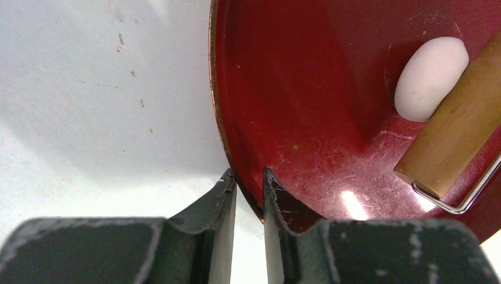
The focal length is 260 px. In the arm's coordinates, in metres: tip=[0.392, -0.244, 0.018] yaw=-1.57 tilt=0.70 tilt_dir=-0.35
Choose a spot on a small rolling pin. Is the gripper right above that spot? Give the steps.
Small rolling pin: pixel (461, 125)
Going straight down, the gripper lands at: (249, 174)
Gap right in the picture ≈ 0.110 m
Gap up in the picture ≈ 0.029 m
Picture right, in the arm's axes = (cos(yaw), sin(yaw)) = (cos(-1.57), sin(-1.57)) = (0.001, -1.000)
Picture up, in the arm's axes = (-sin(yaw), cos(yaw)) = (1.000, 0.001)
Move = gap right × picture right + gap up × picture up = 0.110 × (0.001, -1.000) + 0.029 × (1.000, 0.001) = (0.029, -0.110) m
Goal = tip + move = (0.392, -0.244) + (0.029, -0.110) = (0.421, -0.354) m
Length of the move = √(0.029² + (-0.110)²) = 0.114 m
Lined up (within 0.02 m)? 0.114 ≥ 0.02, so no
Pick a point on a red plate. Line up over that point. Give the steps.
Red plate: pixel (310, 56)
Going straight down, the gripper lands at: (249, 174)
Gap right in the picture ≈ 0.037 m
Gap up in the picture ≈ 0.067 m
Picture right, in the arm's axes = (cos(yaw), sin(yaw)) = (cos(-1.57), sin(-1.57)) = (0.001, -1.000)
Picture up, in the arm's axes = (-sin(yaw), cos(yaw)) = (1.000, 0.001)
Move = gap right × picture right + gap up × picture up = 0.037 × (0.001, -1.000) + 0.067 × (1.000, 0.001) = (0.067, -0.037) m
Goal = tip + move = (0.392, -0.244) + (0.067, -0.037) = (0.459, -0.281) m
Length of the move = √(0.067² + (-0.037)²) = 0.077 m
Lined up to begin with (within 0.02 m)? 0.077 ≥ 0.02, so no
